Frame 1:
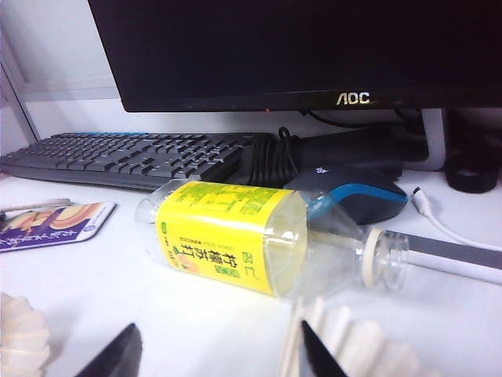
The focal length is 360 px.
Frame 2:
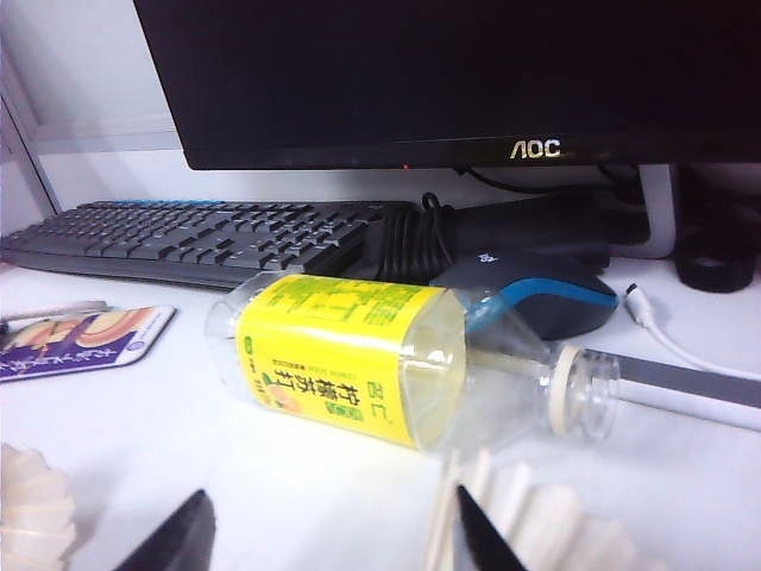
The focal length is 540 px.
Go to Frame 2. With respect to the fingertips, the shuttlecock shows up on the left side of the frame.
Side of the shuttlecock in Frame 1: left.
